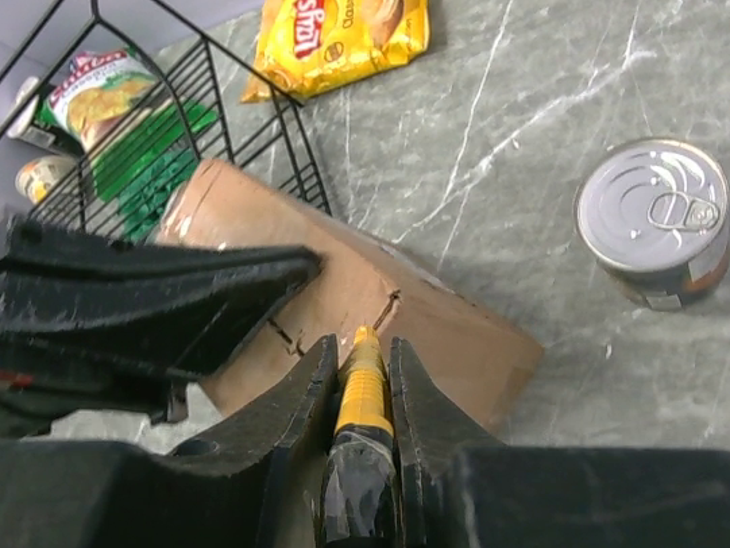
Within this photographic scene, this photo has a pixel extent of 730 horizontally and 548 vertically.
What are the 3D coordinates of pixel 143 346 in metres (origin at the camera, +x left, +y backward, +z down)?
(0.091, -0.220, 0.030)

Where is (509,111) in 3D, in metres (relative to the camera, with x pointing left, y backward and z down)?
(-0.124, -0.455, -0.140)

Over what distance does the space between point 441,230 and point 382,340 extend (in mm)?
260

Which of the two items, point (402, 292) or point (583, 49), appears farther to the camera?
point (583, 49)

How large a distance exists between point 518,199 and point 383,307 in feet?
0.83

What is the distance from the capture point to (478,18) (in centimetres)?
49.8

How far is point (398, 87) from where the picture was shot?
53.4cm

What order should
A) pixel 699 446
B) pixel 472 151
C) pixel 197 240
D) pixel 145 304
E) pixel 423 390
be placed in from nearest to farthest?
pixel 423 390
pixel 145 304
pixel 197 240
pixel 699 446
pixel 472 151

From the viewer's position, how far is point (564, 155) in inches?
16.38

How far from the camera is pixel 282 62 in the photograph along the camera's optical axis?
60.6 cm

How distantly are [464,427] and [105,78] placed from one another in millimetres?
790

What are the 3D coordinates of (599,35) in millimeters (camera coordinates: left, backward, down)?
(-190, -423, -192)

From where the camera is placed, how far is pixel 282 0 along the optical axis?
0.63 m

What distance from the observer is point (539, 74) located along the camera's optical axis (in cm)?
44.7

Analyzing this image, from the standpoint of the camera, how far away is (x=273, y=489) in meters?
0.06

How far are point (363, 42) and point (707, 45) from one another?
0.31 m

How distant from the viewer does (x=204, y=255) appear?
23.0 cm

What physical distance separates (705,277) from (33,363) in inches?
12.98

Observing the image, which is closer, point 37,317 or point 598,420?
point 37,317

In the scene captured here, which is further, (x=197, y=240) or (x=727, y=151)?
(x=727, y=151)

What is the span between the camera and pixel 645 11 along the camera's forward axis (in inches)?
16.01

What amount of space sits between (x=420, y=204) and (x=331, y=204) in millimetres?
106

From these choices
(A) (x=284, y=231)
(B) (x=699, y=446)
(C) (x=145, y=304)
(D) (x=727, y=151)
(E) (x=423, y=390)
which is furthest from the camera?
(D) (x=727, y=151)
